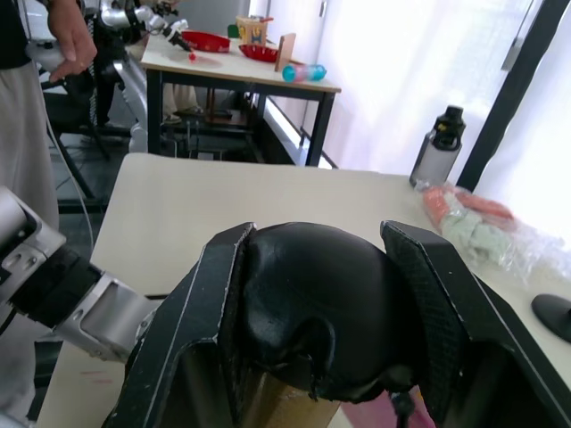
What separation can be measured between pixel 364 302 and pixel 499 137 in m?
1.02

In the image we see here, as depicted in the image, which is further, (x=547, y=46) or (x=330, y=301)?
(x=547, y=46)

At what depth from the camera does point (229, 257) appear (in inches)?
2.92

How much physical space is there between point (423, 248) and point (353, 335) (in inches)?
0.96

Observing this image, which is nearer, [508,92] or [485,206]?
[485,206]

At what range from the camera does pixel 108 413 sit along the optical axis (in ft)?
1.01

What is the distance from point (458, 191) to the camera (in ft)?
2.34

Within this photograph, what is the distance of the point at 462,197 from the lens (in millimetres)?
699

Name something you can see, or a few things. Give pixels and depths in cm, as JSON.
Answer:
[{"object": "person", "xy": [36, 134], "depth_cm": 71.2}, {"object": "black handle", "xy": [321, 312], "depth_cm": 6.5}]

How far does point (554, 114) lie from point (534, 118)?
0.04 meters

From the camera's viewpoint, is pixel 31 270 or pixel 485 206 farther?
pixel 485 206

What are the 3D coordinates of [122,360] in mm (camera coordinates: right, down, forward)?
(-141, 130, 294)

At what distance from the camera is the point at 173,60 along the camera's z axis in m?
1.38

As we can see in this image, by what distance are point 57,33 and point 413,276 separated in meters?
0.72

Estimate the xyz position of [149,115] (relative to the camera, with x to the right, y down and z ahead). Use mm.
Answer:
(-551, -381, 1384)

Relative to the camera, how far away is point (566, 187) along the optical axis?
757 millimetres

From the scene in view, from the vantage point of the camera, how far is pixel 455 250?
7.2 centimetres

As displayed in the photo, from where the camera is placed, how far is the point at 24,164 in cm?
71.0
